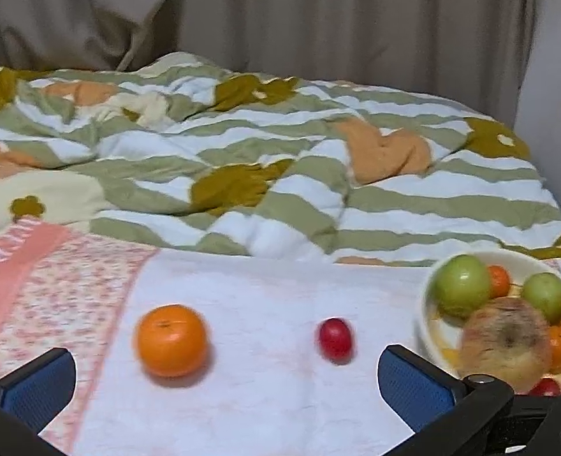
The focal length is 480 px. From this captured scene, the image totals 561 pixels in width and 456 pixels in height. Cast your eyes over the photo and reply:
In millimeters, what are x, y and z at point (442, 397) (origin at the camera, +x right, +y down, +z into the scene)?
(40, 40, 105)

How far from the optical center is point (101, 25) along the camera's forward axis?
1299 millimetres

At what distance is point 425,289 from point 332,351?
10.0 cm

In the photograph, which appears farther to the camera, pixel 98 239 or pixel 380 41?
pixel 380 41

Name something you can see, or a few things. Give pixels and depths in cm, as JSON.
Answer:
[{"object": "striped quilt", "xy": [226, 169], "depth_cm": 91.3}, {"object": "pink patterned cloth", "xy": [22, 301], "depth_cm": 40.1}]

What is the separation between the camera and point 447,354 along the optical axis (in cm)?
38.3

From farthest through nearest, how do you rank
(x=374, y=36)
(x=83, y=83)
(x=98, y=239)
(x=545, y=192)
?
(x=374, y=36) → (x=83, y=83) → (x=545, y=192) → (x=98, y=239)

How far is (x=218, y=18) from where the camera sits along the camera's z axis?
1376 millimetres

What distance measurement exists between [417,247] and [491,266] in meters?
0.32

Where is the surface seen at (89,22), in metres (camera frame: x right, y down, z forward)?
(-0.573, -0.645, 1.290)

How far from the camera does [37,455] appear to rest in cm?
6.4

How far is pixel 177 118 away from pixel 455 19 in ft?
3.10

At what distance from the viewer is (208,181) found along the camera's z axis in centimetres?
87.8

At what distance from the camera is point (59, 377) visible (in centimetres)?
12.1

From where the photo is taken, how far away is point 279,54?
1.47 m

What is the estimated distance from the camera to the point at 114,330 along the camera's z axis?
38.8 cm

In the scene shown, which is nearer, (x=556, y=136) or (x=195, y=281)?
(x=195, y=281)

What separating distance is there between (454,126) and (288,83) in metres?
0.48
